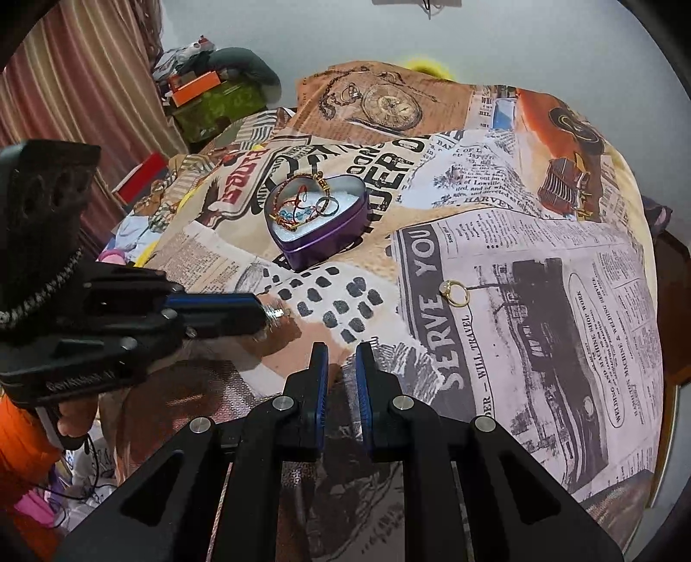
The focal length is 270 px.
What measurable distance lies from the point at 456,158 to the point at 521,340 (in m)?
0.24

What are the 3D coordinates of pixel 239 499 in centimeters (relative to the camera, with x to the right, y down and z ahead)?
(-2.1, 4.7, 4.2)

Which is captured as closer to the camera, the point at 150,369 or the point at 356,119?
the point at 150,369

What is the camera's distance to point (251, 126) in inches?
35.76

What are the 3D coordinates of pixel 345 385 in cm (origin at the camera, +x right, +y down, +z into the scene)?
(0.5, 5.2, 13.2)

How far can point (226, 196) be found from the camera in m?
0.32

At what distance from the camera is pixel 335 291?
17.1 centimetres

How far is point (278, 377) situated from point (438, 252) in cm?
13.0

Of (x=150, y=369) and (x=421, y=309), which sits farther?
(x=421, y=309)

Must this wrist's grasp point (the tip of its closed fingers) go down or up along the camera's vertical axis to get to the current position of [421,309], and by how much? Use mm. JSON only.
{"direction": "up", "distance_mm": 22}

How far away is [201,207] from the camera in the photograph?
1.109 feet

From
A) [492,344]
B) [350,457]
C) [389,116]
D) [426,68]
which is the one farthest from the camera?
[426,68]

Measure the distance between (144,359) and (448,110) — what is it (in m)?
0.65

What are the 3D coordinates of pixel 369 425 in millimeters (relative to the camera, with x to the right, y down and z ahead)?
(10, 42, 73)

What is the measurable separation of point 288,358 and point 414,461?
0.10 metres

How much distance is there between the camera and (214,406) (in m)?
0.13

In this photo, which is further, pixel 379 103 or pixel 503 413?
pixel 379 103

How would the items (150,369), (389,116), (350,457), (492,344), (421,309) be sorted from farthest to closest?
(389,116) → (421,309) → (492,344) → (350,457) → (150,369)

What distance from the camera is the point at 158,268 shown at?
0.886 ft

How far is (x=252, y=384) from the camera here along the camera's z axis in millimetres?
137

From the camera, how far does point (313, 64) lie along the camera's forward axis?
1.12 meters

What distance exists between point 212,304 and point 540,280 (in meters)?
0.22

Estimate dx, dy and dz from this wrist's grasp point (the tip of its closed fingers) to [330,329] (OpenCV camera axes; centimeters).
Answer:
(-0.5, -1.0, 2.9)

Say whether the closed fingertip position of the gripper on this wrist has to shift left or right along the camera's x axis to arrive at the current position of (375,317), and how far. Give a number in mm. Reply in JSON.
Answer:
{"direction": "right", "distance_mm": 22}

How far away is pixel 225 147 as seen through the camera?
35.29 inches

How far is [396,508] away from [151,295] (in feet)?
0.55

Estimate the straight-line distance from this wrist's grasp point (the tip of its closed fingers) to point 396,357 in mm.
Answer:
32
